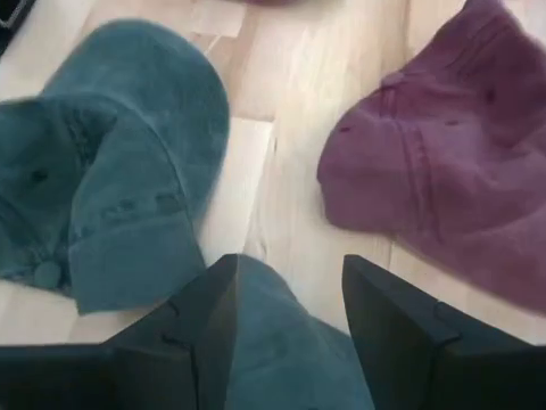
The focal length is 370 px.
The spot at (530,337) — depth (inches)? 8.6 in.
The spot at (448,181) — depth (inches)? 7.9 in.
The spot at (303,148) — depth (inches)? 10.5 in.
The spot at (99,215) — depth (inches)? 7.7 in.
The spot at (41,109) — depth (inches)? 8.4 in.
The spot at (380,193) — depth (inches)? 8.4 in.
